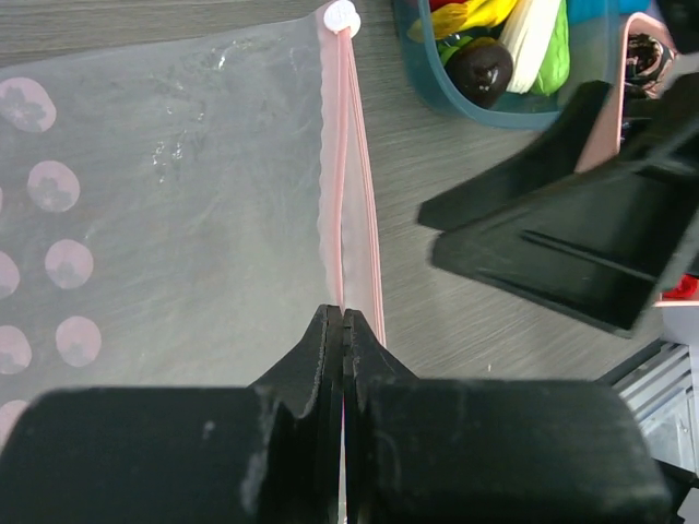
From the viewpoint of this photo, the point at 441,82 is 336 mm away.
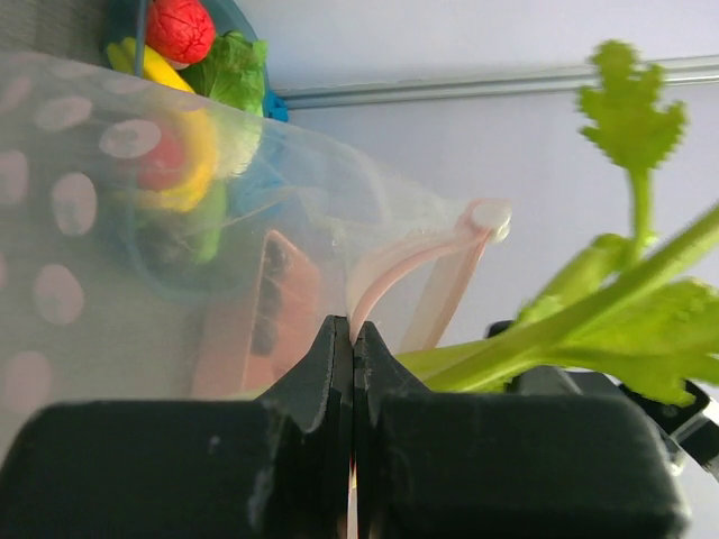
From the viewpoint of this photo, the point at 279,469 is 35 mm away.
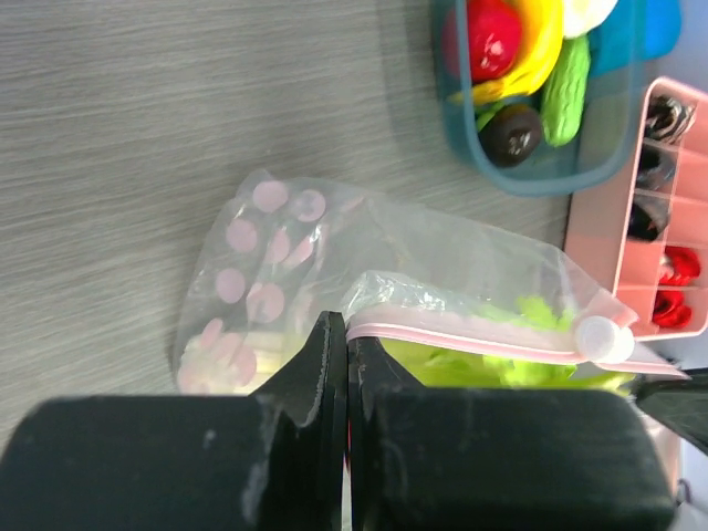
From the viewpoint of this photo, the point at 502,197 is 509 mm away.
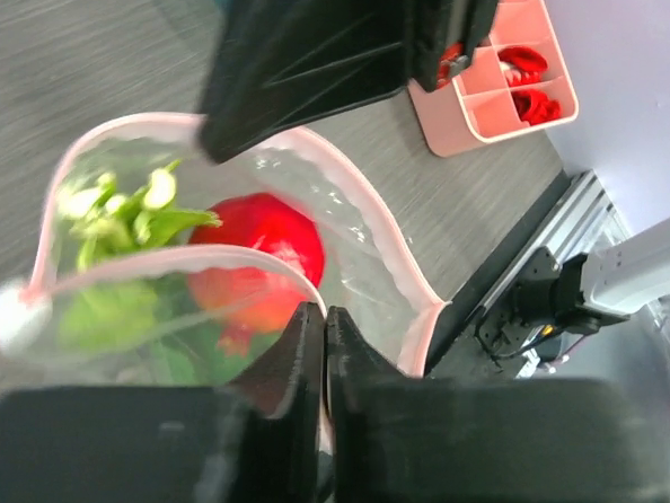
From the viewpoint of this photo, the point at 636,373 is 738 mm away.
